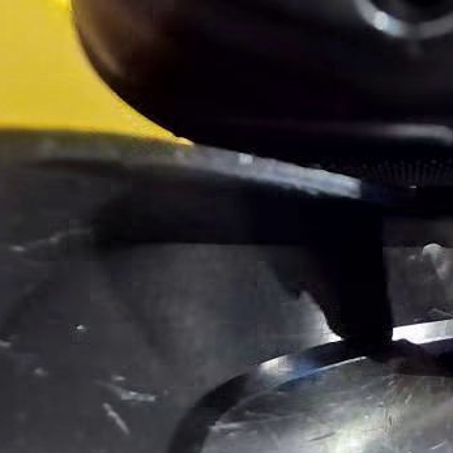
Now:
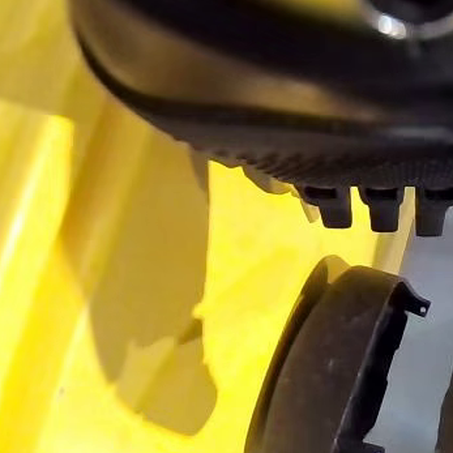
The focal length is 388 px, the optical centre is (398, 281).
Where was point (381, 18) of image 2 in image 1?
moved
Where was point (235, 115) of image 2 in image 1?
on the gripper
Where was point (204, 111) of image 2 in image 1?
on the gripper
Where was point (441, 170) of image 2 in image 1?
on the gripper
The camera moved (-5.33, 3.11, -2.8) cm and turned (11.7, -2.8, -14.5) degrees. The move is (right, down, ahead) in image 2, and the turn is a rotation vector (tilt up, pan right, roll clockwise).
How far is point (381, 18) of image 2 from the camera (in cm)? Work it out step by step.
Match in image 1: it moved, so can't triangulate
Estimated depth: about 4.2 cm
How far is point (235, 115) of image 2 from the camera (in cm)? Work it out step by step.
Match in image 1: it moves with the camera, so can't triangulate
Estimated depth: about 5.0 cm
